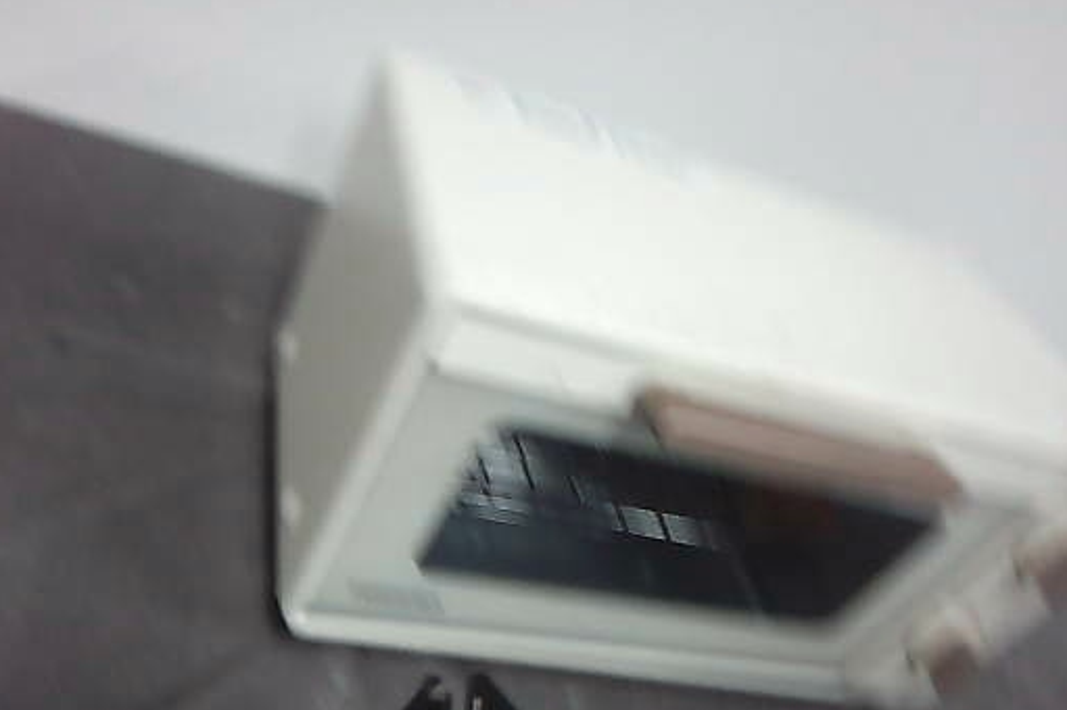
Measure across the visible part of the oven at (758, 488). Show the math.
Physical size ~ 38.7 cm
Edges: (283, 323), (1052, 590)
Size in pixels = sqrt((1052 - 283)**2 + (590 - 323)**2) = 814 px
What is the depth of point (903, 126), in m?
0.743
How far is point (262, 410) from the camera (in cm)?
52.7
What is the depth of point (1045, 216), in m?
0.812
